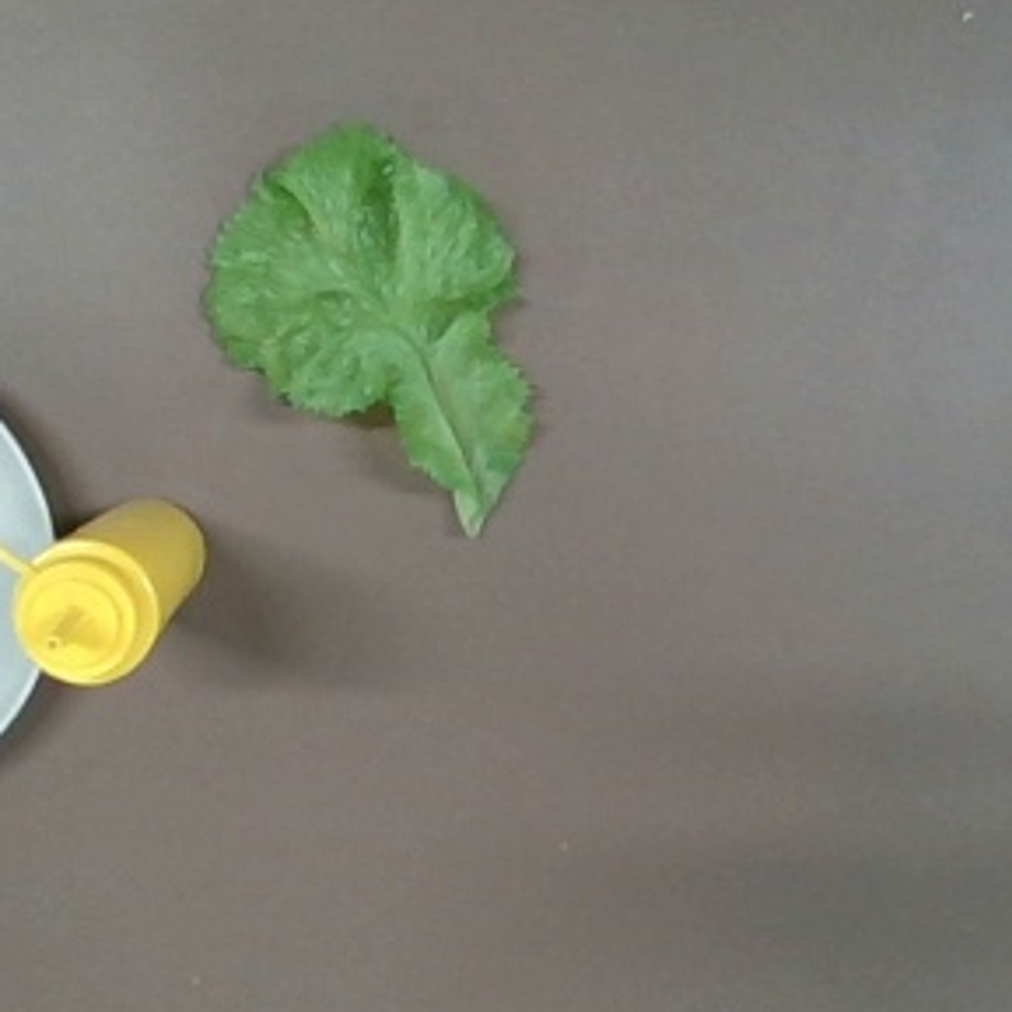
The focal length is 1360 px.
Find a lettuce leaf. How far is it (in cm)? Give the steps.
Position in the image: (365, 267)
Opposite edges: (247, 199), (530, 406)
Size in the image = sqrt((530 - 247)**2 + (406 - 199)**2) = 351 px
Physical size ~ 14.3 cm
Depth = focal length * physical size / size in the image = 1360 * 14.3 / 351 = 55.4 cm
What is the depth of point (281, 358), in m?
0.549
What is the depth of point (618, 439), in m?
0.574
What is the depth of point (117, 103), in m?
0.551
